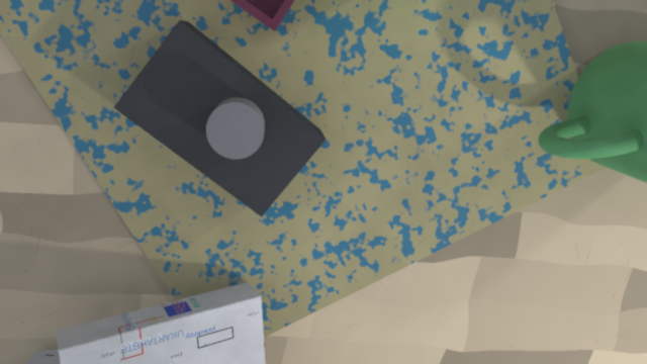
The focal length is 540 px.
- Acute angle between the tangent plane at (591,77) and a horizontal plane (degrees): 90
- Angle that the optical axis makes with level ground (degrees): 74
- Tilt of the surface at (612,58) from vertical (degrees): 0
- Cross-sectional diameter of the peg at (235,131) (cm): 2.7
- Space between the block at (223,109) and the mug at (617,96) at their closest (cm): 11.4
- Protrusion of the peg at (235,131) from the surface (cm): 2.1
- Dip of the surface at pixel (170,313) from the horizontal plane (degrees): 90
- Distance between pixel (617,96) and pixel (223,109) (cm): 20.1
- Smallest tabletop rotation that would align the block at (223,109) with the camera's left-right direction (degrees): 40
